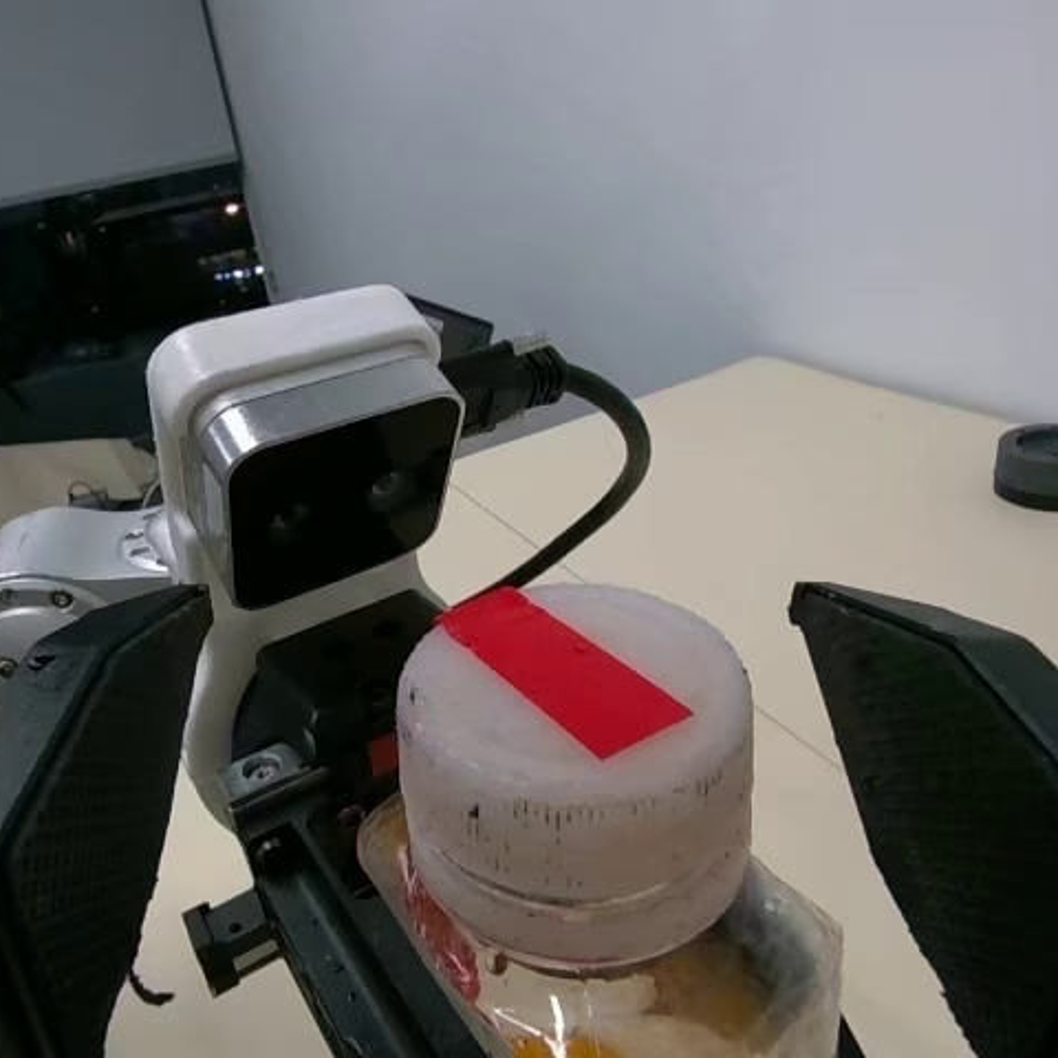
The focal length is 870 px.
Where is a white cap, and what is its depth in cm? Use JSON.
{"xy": [574, 858], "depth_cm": 7.9}
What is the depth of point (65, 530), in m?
0.221
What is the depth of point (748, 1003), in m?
0.086
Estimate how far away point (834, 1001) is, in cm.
8.9
